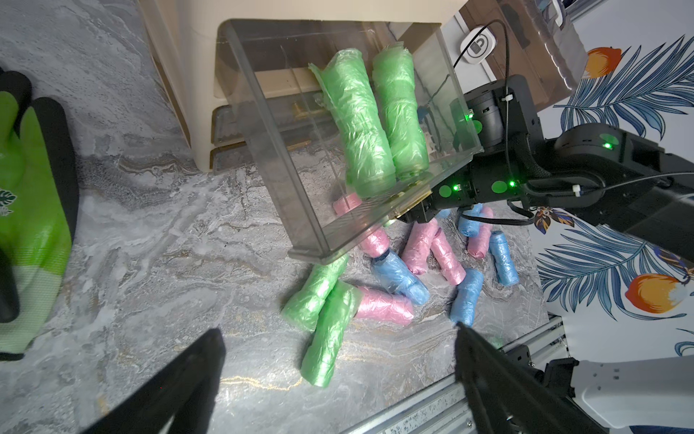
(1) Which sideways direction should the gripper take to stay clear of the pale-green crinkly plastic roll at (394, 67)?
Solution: left
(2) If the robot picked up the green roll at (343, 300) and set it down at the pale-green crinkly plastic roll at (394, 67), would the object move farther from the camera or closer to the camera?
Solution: closer
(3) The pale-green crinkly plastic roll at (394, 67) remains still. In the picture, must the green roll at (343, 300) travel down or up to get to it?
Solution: up
